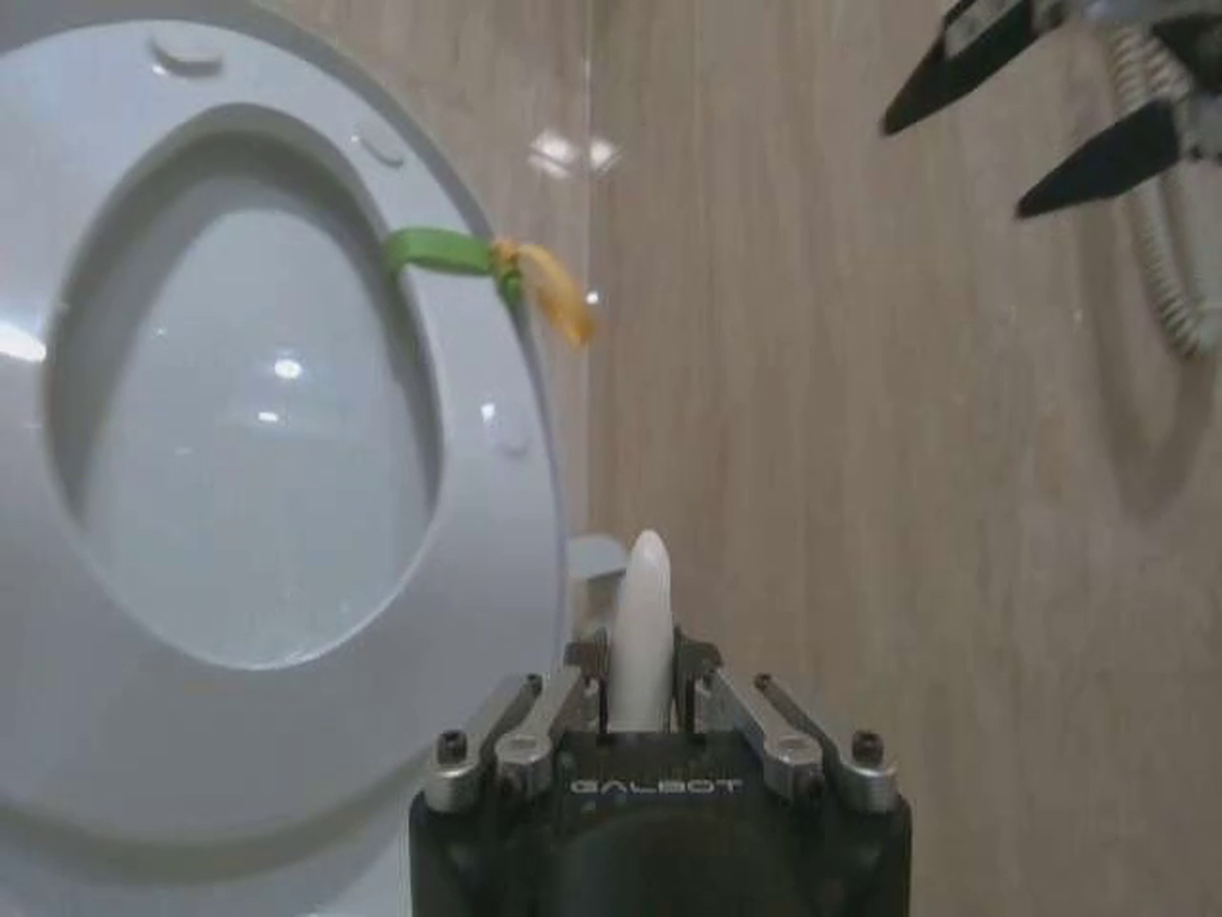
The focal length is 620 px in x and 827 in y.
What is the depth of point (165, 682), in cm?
30.1
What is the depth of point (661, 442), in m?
0.836
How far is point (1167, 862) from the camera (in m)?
0.397
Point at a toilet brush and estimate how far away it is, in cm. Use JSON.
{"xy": [642, 616], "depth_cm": 19.1}
